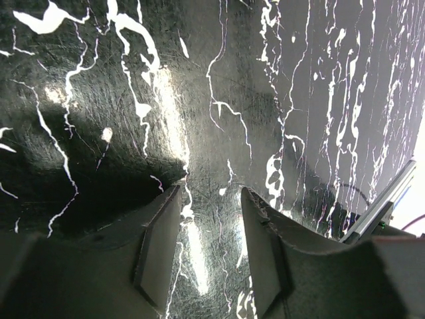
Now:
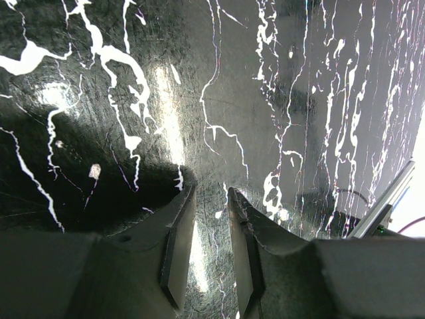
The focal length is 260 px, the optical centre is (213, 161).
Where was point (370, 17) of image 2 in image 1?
[371, 10]
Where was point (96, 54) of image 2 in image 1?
[111, 21]
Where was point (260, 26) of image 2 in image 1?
[264, 9]
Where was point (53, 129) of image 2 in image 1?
[70, 89]
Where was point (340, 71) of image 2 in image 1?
[342, 60]
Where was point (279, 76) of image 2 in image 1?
[282, 60]
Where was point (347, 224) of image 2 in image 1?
[348, 217]
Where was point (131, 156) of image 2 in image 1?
[141, 123]
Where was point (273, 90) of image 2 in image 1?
[276, 72]
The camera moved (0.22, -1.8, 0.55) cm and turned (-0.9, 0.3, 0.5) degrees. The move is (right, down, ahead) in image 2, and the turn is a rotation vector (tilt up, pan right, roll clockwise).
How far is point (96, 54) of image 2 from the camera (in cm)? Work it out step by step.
In image 1: (111, 21)
Lens distortion: small
Without the rotation = (111, 21) rotated by (0.9, -0.3, -0.5) degrees = (107, 16)
Disparity in y = 16 - 54 = -38 px
Pixels from centre = 16 - 161 = -145 px
Depth = (focal length · move down - pixels from centre · move ahead) / disparity = (260 · (-1.8) - (-145) · 0.55) / (-38) = (-468 - (-79.75)) / (-38) = -388.25 / (-38) = 10.2 cm
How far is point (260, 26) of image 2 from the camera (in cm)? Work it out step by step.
In image 1: (264, 9)
Lens distortion: small
Without the rotation = (264, 9) rotated by (0.9, -0.3, -0.5) degrees = (262, 3)
Disparity in y = 3 - 26 = -23 px
Pixels from centre = 3 - 161 = -158 px
Depth = (focal length · move down - pixels from centre · move ahead) / disparity = (260 · (-1.8) - (-158) · 0.55) / (-23) = (-468 - (-86.9)) / (-23) = -381.1 / (-23) = 16.6 cm
